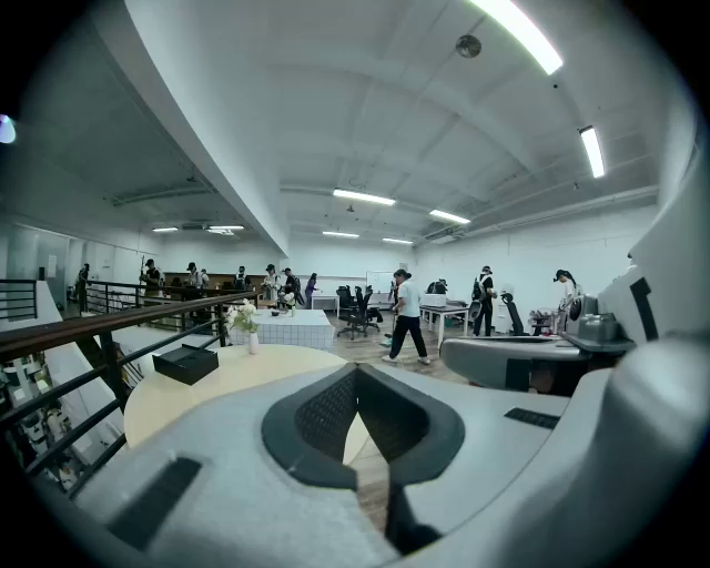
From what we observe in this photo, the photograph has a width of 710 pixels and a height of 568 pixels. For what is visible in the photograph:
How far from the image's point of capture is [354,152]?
8.450ft

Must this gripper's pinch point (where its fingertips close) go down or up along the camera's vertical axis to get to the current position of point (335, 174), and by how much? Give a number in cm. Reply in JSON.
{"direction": "up", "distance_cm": 235.7}

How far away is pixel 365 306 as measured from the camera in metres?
3.842

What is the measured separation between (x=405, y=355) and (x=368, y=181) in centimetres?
367.5

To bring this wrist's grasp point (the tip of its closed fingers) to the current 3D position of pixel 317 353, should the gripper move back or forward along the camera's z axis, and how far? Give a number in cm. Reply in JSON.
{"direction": "forward", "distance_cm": 87.0}

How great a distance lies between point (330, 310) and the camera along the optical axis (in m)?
6.180

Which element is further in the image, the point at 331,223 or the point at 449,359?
the point at 331,223

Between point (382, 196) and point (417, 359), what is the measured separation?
9.485ft

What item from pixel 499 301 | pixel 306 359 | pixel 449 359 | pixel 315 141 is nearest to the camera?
pixel 449 359

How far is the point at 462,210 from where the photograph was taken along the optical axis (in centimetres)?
445.5

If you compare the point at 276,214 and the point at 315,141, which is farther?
the point at 276,214

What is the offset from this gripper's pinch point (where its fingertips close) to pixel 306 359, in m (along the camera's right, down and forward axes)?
(-0.278, 0.382, 0.763)

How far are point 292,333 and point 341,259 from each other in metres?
4.716

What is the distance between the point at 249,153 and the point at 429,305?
4.091 meters

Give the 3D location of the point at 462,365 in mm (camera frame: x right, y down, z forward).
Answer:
(78, 61, 103)

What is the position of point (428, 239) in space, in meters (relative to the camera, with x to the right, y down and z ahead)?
(2.758, -1.623, 5.878)

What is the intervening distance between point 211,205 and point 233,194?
11.414 feet

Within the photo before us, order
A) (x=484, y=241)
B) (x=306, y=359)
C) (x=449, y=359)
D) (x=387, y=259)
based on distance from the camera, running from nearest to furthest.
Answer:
1. (x=449, y=359)
2. (x=306, y=359)
3. (x=484, y=241)
4. (x=387, y=259)

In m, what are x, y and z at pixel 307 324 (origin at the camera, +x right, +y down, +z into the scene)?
(-0.476, 0.427, 1.637)

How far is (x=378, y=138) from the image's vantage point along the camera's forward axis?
223.9cm

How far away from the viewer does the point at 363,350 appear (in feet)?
9.615

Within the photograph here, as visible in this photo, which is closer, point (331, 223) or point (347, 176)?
point (347, 176)

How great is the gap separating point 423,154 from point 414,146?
10.95 inches

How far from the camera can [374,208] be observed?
15.014 feet

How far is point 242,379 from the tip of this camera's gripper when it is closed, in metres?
0.773

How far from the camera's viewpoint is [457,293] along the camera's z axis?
17.218 feet

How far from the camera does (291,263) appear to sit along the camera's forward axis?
570.1cm
